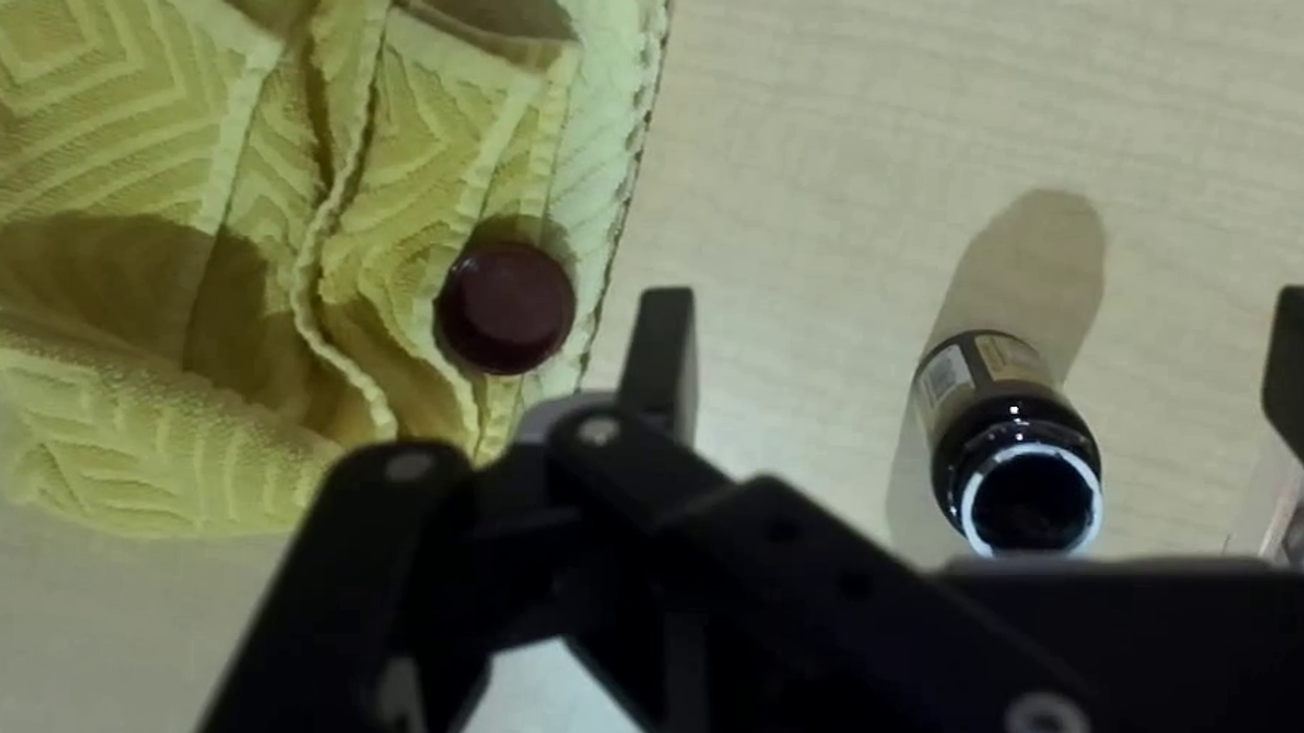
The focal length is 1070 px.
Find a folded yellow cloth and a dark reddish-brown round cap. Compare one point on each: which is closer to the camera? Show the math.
Folded yellow cloth: pixel (94, 62), depth ≈ 29.6 cm
Dark reddish-brown round cap: pixel (508, 306), depth ≈ 32.8 cm
Compare the depths: 29.6 < 32.8
Closer to the camera: folded yellow cloth
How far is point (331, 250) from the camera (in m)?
0.312
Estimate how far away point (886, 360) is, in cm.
35.7
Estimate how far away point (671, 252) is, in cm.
35.1
